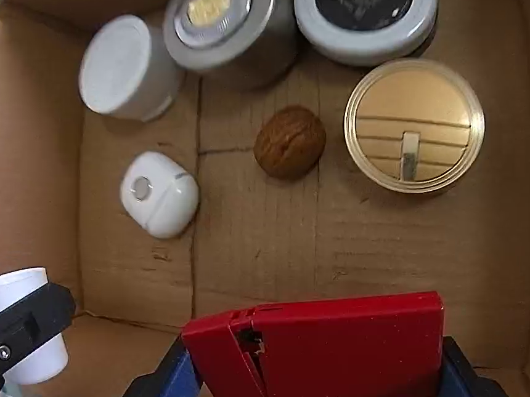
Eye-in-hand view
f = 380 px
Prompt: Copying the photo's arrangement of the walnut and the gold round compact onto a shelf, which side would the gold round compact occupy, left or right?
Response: right

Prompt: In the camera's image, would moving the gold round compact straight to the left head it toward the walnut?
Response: yes

